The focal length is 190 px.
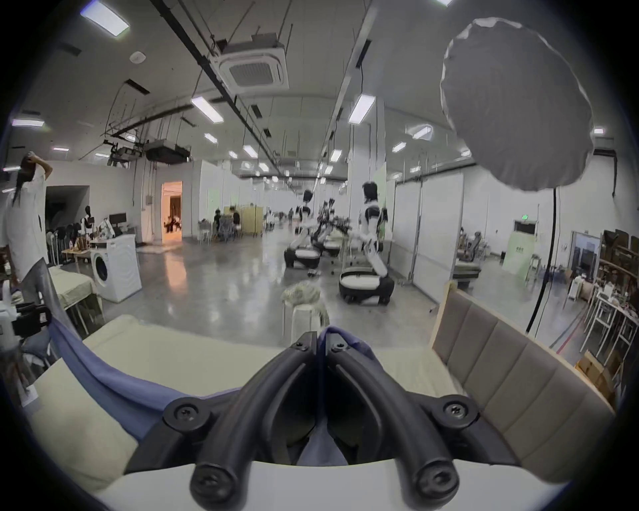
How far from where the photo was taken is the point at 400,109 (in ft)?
16.06

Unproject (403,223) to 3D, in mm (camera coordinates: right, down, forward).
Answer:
(1630, -634, 3408)

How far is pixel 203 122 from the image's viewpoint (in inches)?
190.08

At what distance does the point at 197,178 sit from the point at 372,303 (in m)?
6.68

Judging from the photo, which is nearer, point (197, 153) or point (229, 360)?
point (229, 360)

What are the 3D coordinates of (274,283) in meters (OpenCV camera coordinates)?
(-0.713, 0.450, 2.949)

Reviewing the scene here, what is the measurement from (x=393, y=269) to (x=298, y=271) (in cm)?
195.8

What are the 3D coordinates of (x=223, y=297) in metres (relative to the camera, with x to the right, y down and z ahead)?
(-1.327, 0.574, 2.371)

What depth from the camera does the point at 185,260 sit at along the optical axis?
3746mm

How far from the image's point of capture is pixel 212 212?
6.12 meters

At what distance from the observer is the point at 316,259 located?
12.120 feet

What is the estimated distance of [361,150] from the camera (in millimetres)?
5288

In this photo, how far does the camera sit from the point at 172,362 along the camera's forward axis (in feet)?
1.96

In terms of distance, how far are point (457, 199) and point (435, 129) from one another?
5971mm

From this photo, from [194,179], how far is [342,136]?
5495 mm

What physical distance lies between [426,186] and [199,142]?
7628mm

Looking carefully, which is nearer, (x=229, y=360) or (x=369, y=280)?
(x=229, y=360)

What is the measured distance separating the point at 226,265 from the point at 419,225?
3714mm

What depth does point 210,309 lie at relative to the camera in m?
2.03

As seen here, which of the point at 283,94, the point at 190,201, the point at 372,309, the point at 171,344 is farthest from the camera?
the point at 190,201

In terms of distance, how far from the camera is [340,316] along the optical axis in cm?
211.3

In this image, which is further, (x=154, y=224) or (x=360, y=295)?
(x=154, y=224)

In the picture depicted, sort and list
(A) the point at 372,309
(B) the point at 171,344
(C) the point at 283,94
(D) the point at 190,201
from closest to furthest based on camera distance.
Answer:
(B) the point at 171,344, (A) the point at 372,309, (C) the point at 283,94, (D) the point at 190,201
